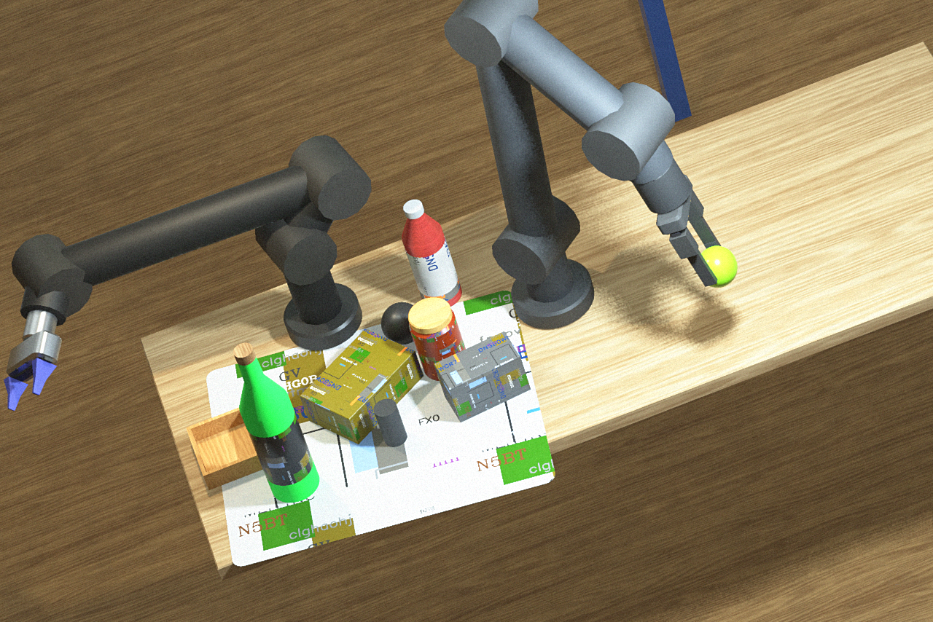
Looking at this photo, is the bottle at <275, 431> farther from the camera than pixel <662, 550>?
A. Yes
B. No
B
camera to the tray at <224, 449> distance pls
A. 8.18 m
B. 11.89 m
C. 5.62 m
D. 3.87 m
C
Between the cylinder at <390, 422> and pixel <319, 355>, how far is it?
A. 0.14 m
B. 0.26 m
B
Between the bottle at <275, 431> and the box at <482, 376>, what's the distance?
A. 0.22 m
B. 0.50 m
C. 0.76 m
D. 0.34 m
D
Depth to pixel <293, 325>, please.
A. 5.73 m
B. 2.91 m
A
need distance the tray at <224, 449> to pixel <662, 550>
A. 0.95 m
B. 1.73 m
A
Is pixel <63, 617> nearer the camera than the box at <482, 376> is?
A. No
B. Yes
A
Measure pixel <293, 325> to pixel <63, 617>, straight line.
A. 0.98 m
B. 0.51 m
A
